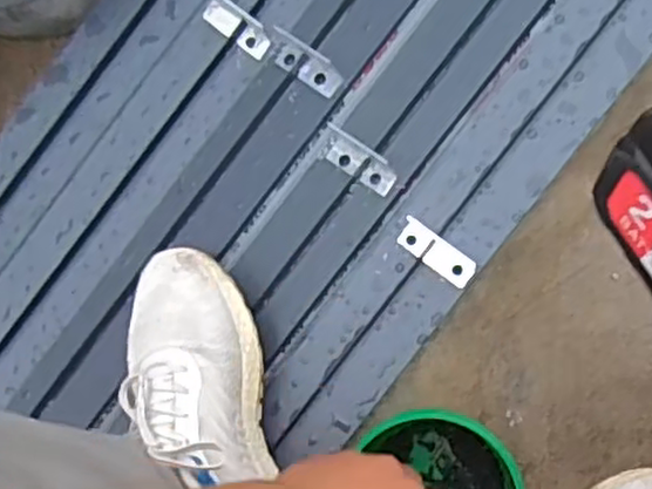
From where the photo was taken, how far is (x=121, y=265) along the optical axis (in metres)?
0.691

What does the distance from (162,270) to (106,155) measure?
0.158 metres

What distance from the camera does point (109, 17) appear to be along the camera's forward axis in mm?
722

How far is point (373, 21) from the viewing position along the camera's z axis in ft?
2.167

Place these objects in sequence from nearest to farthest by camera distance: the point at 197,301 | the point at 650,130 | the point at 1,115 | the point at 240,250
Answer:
1. the point at 650,130
2. the point at 197,301
3. the point at 240,250
4. the point at 1,115

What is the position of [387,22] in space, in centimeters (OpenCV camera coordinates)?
(4.9, -17.3, 66.0)

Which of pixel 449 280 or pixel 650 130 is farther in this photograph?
pixel 449 280

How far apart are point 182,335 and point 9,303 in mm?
202

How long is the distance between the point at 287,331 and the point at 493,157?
212 mm

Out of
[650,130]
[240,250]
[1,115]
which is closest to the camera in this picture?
[650,130]

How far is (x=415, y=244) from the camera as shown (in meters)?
0.640

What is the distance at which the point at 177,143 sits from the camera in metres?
0.693

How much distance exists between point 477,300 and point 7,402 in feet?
1.339

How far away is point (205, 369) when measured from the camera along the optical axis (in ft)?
1.881

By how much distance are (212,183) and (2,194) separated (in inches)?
7.48

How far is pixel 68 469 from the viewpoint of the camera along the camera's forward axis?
452 millimetres

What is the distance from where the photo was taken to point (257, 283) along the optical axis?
2.140 feet

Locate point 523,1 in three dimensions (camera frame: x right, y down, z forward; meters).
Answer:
(0.155, -0.188, 0.647)

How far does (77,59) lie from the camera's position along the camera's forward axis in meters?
0.720

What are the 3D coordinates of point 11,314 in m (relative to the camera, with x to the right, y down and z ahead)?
(-0.271, 0.062, 0.709)

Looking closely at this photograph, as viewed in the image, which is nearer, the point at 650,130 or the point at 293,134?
the point at 650,130

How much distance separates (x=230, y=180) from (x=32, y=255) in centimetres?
18.7
